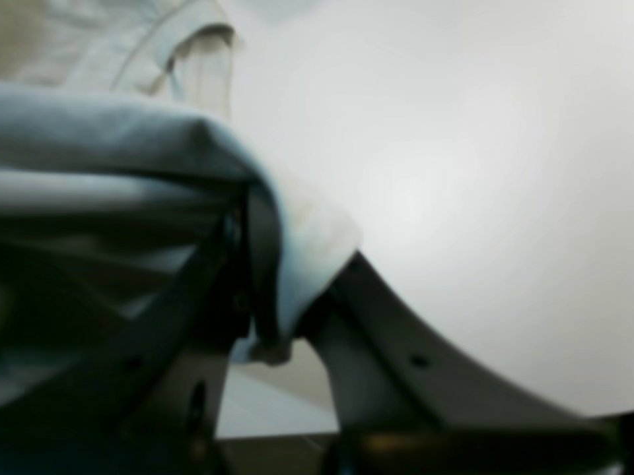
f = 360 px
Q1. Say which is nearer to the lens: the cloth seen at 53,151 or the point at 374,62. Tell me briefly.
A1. The cloth seen at 53,151 is nearer the lens.

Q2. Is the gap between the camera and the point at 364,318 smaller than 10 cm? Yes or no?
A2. yes

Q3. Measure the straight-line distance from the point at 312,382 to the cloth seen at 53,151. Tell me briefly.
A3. roughly 17.8 cm

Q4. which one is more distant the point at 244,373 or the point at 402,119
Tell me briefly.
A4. The point at 402,119 sits farther back.

